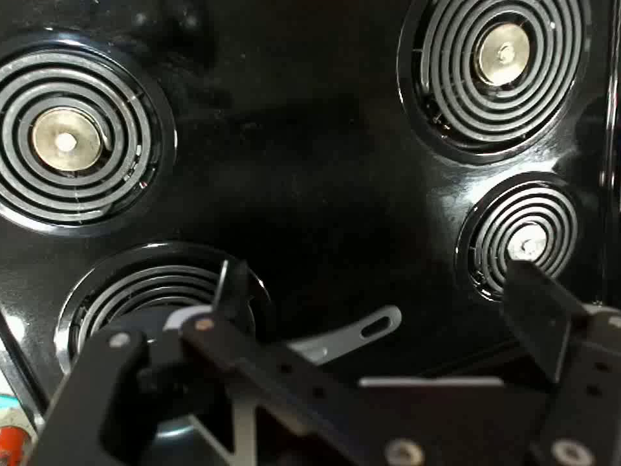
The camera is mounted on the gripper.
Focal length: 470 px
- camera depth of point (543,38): 52.4 centimeters.
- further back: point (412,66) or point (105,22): Point (412,66).
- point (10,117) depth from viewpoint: 39.4 centimeters.
